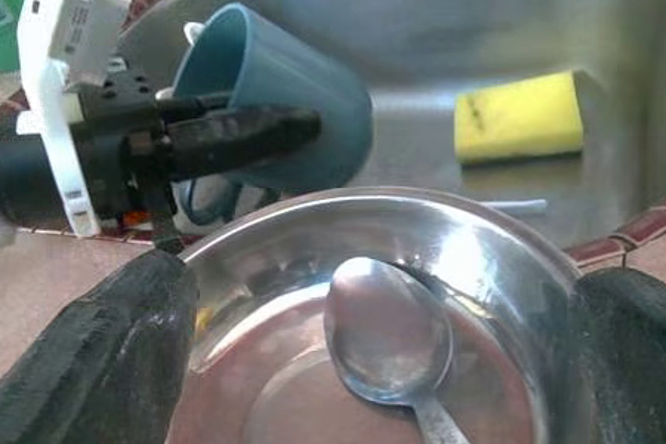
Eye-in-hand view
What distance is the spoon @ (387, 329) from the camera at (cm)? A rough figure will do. 19 cm.
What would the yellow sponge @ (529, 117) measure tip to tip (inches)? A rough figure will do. 4 in.
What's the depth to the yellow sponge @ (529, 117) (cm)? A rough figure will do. 45 cm.
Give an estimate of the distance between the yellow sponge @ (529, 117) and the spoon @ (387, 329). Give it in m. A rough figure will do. 0.32 m.
